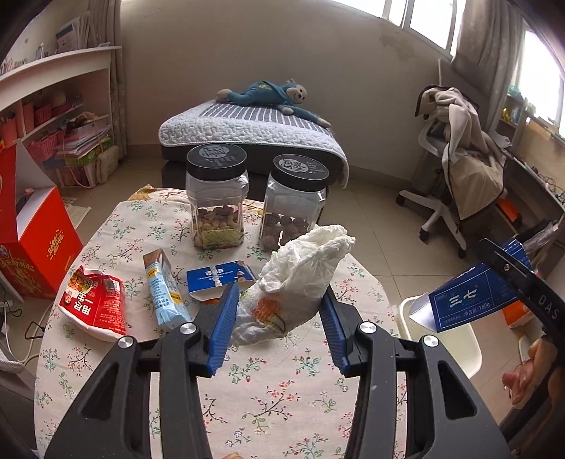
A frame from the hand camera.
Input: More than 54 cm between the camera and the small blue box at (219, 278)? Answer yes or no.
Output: no
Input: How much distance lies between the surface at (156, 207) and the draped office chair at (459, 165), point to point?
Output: Around 110.1 cm, point to point.
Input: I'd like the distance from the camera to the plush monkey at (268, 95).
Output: 74.1 cm.
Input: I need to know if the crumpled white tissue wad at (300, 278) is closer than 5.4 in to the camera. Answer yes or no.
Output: yes
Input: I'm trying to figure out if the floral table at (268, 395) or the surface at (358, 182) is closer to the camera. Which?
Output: That's the floral table at (268, 395).
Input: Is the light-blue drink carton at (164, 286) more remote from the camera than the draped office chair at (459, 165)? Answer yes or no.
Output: no
